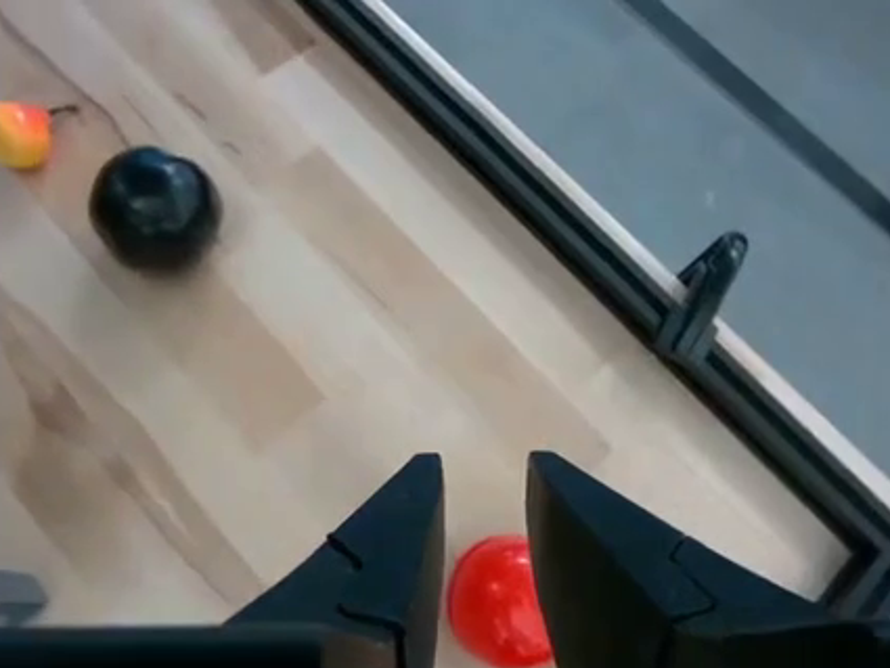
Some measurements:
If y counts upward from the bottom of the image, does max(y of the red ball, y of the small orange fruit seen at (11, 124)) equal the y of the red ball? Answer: no
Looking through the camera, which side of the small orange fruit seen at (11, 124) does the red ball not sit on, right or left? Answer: left
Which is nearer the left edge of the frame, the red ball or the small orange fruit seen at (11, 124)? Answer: the small orange fruit
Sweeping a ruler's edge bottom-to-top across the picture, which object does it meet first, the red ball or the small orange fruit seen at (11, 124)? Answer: the red ball
